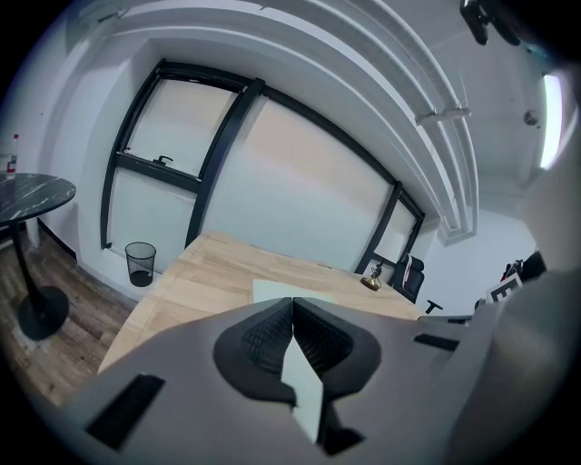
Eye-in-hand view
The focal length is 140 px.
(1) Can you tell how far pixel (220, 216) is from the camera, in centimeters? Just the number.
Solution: 89.3
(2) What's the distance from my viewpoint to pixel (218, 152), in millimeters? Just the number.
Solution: 708
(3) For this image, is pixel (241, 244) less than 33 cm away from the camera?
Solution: no
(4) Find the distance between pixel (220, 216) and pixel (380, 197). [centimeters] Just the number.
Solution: 148.6
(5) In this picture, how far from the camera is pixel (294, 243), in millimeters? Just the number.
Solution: 1108
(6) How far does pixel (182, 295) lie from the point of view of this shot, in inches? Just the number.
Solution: 8.3
